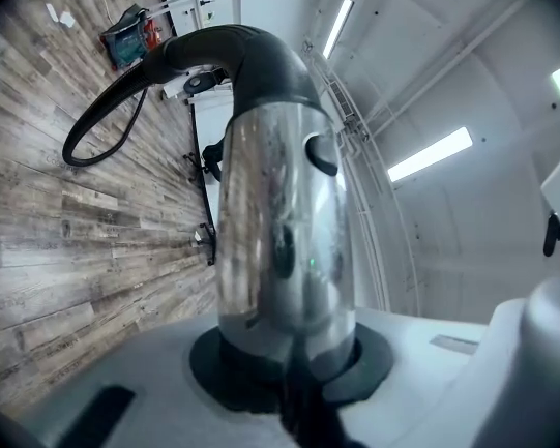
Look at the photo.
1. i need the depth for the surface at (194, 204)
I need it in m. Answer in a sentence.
The picture puts the surface at (194, 204) at a depth of 2.28 meters.
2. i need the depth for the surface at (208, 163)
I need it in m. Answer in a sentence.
The picture puts the surface at (208, 163) at a depth of 2.43 meters.
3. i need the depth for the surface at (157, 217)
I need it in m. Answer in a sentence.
The picture puts the surface at (157, 217) at a depth of 1.25 meters.
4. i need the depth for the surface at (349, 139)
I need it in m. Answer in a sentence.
The picture puts the surface at (349, 139) at a depth of 2.71 meters.
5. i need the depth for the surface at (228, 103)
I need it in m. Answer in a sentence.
The picture puts the surface at (228, 103) at a depth of 3.01 meters.
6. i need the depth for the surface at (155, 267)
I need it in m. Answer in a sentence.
The picture puts the surface at (155, 267) at a depth of 1.05 meters.
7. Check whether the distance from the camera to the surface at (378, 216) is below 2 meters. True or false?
false
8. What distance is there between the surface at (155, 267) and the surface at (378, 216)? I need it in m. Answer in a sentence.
The distance of the surface at (155, 267) from the surface at (378, 216) is about 3.50 meters.
